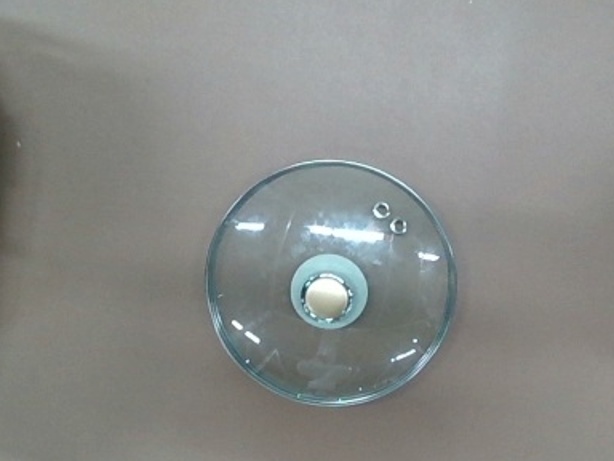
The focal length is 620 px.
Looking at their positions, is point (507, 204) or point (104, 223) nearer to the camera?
point (507, 204)

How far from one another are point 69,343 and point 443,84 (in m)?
0.441

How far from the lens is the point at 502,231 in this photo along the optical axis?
573mm

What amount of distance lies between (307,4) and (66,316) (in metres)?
0.378

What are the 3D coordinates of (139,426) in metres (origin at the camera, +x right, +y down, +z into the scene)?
(-0.168, 0.199, 0.636)

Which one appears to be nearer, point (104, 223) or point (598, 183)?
point (598, 183)

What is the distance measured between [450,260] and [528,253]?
0.075 meters

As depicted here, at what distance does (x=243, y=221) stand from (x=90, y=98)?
181 mm

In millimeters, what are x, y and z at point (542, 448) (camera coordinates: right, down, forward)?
(237, 219, 596)

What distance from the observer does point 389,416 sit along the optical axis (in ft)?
1.995

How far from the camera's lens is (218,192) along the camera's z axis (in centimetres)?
59.6

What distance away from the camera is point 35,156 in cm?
61.0

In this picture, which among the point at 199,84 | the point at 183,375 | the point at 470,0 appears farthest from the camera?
the point at 183,375

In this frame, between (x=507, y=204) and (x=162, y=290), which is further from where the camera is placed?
(x=162, y=290)

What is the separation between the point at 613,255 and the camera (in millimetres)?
564

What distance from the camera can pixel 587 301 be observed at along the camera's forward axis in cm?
57.3

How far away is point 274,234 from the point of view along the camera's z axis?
0.596 metres

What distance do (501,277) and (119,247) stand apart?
1.208ft

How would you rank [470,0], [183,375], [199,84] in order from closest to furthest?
[470,0], [199,84], [183,375]

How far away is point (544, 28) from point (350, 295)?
29.6cm

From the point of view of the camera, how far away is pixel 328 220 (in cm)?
58.8

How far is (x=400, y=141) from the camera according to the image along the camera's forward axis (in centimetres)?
57.2

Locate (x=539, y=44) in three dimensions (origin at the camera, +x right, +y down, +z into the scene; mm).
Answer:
(210, -168, 548)
